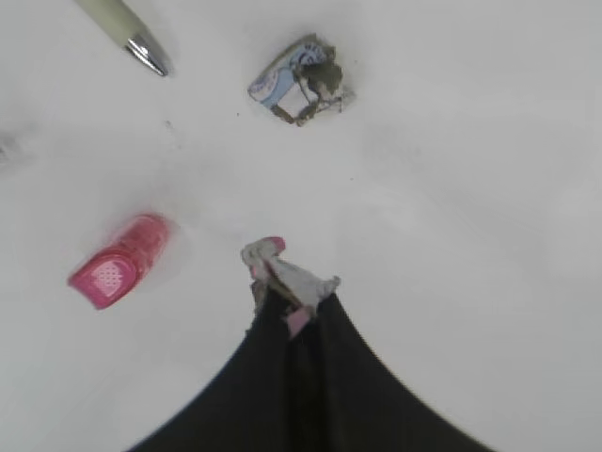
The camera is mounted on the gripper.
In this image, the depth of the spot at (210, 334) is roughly 8.9 inches.
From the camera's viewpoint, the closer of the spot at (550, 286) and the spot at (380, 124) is the spot at (380, 124).
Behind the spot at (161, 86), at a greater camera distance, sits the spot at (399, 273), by 1.3 inches.
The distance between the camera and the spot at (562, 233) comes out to 8.3 inches.
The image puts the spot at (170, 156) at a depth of 7.7 inches.
